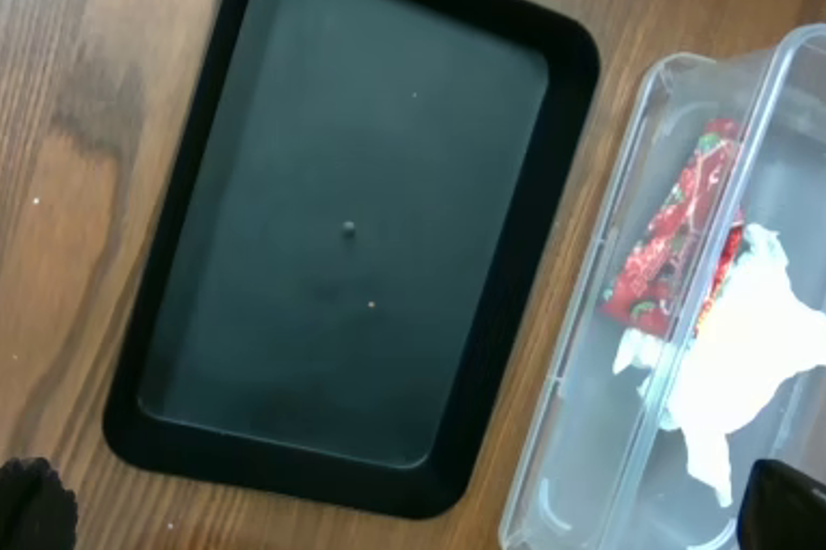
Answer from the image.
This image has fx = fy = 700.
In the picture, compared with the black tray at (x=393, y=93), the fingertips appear lower.
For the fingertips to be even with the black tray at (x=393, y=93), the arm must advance 30.2 centimeters.
